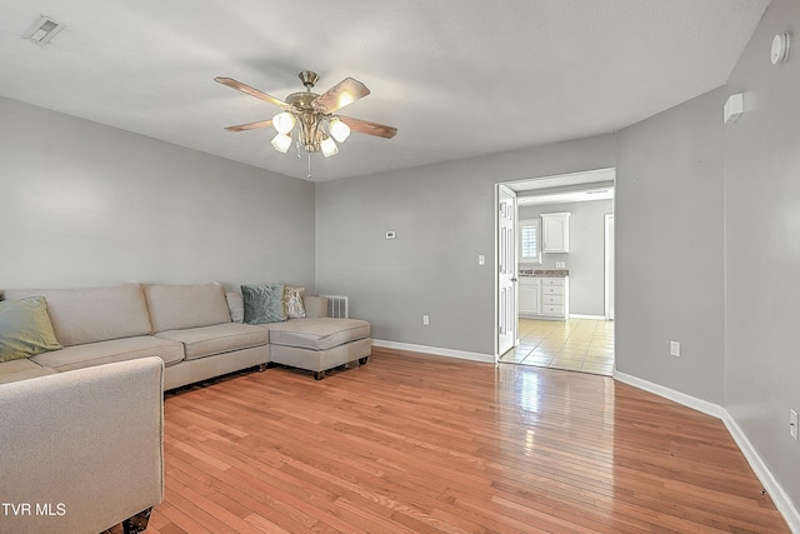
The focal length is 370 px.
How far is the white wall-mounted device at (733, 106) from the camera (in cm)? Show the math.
Edges: (733, 94), (733, 121)
True span ≈ 16.6 cm
Span in pixels = 121 − 94 = 27 px
Depth = focal length × true span ÷ span in pixels = 370 × 16.6 ÷ 27 = 227.5 cm
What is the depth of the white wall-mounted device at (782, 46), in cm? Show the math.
Edges: (782, 32), (778, 64)
True span ≈ 14.8 cm
Span in pixels = √((782 − 778)² + (64 − 32)²) = 32 px
Depth = focal length × true span ÷ span in pixels = 370 × 14.8 ÷ 32 = 171.1 cm
